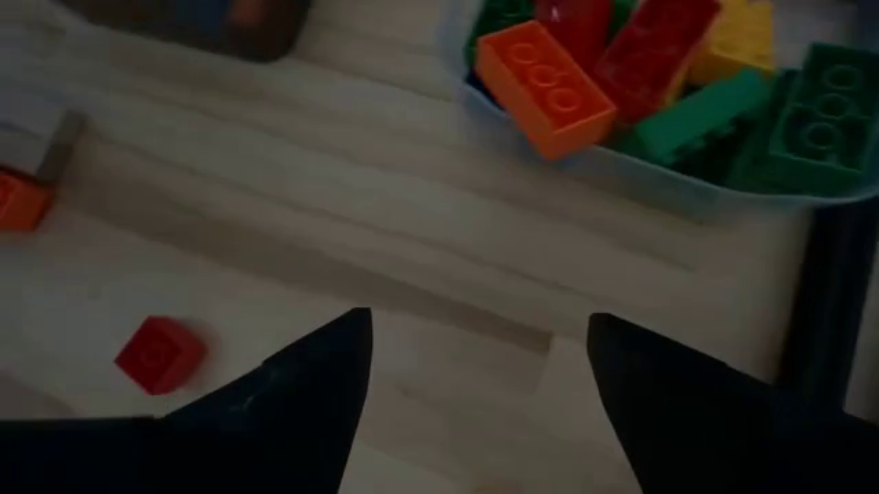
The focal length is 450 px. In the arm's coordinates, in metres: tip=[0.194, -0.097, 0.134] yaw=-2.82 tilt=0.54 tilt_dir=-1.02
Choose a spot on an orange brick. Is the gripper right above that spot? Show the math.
Orange brick: pixel (559, 109)
Going straight down, the gripper lands at: (496, 323)
Gap right in the picture ≈ 0.029 m
Gap up in the picture ≈ 0.090 m
Picture right, in the arm's axes = (cos(yaw), sin(yaw)) = (cos(-2.82), sin(-2.82)) = (-0.949, -0.316)
Picture up, in the arm's axes = (-sin(yaw), cos(yaw)) = (0.316, -0.949)
Move = gap right × picture right + gap up × picture up = 0.029 × (-0.949, -0.316) + 0.090 × (0.316, -0.949) = (0.001, -0.095) m
New position = tip + move = (0.194, -0.097) + (0.001, -0.095) = (0.195, -0.192) m
Distance to move = √(0.001² + (-0.095)²) = 0.095 m
Lined up (within 0.02 m)? 0.095 ≥ 0.02, so no
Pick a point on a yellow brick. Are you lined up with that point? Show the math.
Yellow brick: pixel (736, 48)
Going straight down, the gripper lands at: (496, 323)
Gap right in the picture ≈ 0.122 m
Gap up in the picture ≈ 0.135 m
Picture right, in the arm's axes = (cos(yaw), sin(yaw)) = (cos(-2.82), sin(-2.82)) = (-0.949, -0.316)
Picture up, in the arm's axes = (-sin(yaw), cos(yaw)) = (0.316, -0.949)
Move = gap right × picture right + gap up × picture up = 0.122 × (-0.949, -0.316) + 0.135 × (0.316, -0.949) = (-0.073, -0.167) m
New position = tip + move = (0.194, -0.097) + (-0.073, -0.167) = (0.121, -0.264) m
Distance to move = √((-0.073)² + (-0.167)²) = 0.182 m
Lined up (within 0.02 m)? 0.182 ≥ 0.02, so no
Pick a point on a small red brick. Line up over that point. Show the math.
Small red brick: pixel (160, 357)
Going straight down, the gripper lands at: (496, 323)
Gap right in the picture ≈ -0.185 m
Gap up in the picture ≈ -0.020 m
Picture right, in the arm's axes = (cos(yaw), sin(yaw)) = (cos(-2.82), sin(-2.82)) = (-0.949, -0.316)
Picture up, in the arm's axes = (-sin(yaw), cos(yaw)) = (0.316, -0.949)
Move = gap right × picture right + gap up × picture up = -0.185 × (-0.949, -0.316) + (-0.020) × (0.316, -0.949) = (0.169, 0.077) m
New position = tip + move = (0.194, -0.097) + (0.169, 0.077) = (0.363, -0.020) m
Distance to move = √(0.169² + 0.077²) = 0.186 m
Lined up before the move (within 0.02 m)? 0.186 ≥ 0.02, so no
